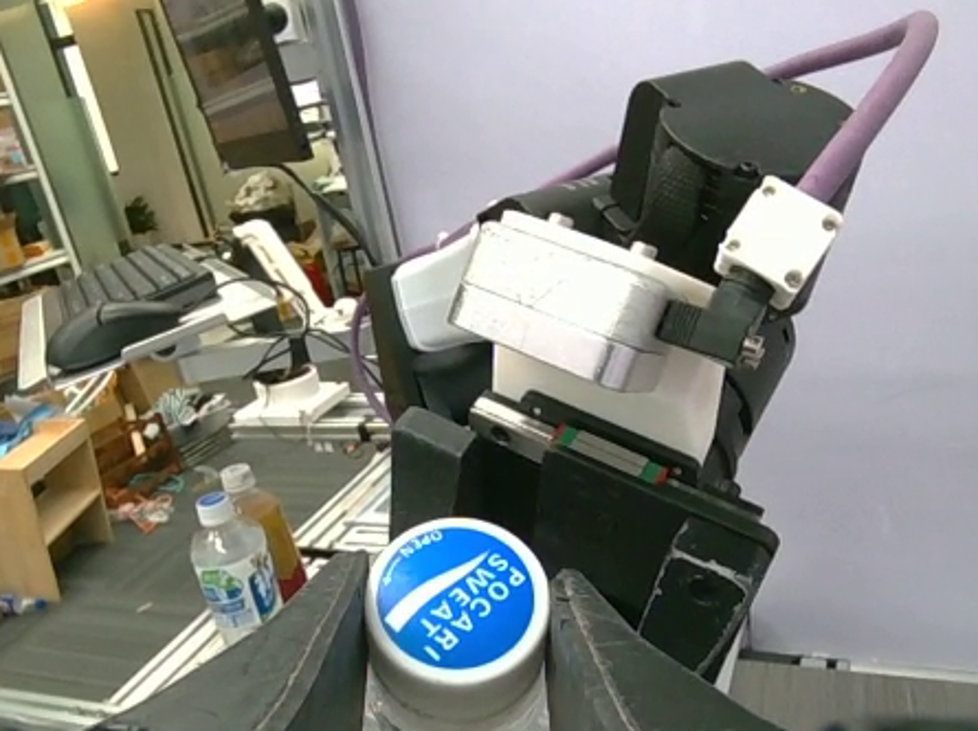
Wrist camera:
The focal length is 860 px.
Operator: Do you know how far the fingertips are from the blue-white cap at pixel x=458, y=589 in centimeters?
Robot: 1.9
